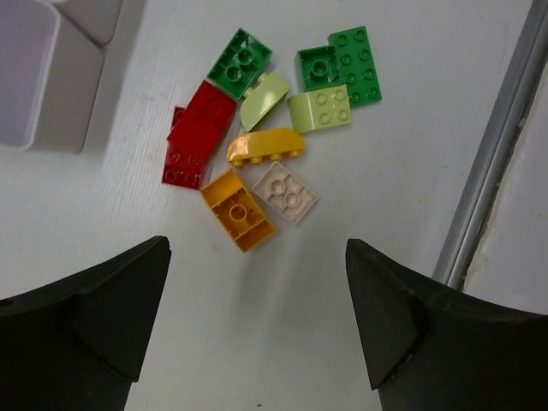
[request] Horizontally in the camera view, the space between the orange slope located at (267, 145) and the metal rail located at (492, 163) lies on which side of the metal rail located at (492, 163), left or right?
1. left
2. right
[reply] 1
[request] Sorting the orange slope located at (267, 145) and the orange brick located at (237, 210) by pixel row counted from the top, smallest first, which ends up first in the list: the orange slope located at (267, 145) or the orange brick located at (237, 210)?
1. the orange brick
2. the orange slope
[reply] 2
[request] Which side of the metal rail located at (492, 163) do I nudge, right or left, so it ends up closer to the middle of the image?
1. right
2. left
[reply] 1
